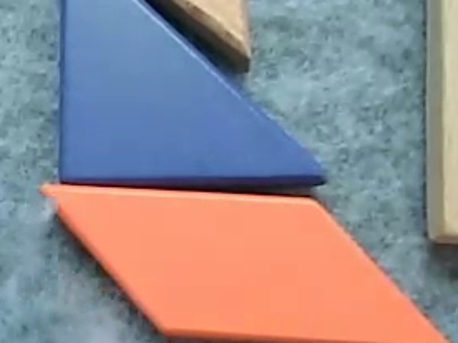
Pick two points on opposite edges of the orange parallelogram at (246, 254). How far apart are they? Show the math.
True size ≈ 2.5 cm
Endpoints: (240, 339), (251, 194)
Size in pixels = √((251 − 240)² + (339 − 194)²) = 145 px
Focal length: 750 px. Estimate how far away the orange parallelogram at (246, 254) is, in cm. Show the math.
Distance = focal length × true size ÷ size in pixels = 750 × 2.5 ÷ 145 = 12.9 cm
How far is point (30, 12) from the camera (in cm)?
14.3
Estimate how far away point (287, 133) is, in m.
0.128
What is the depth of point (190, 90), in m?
0.130
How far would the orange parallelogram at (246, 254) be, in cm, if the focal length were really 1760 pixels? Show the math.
Distance = focal length × true size ÷ size in pixels = 1760 × 2.5 ÷ 145 = 30.3 cm
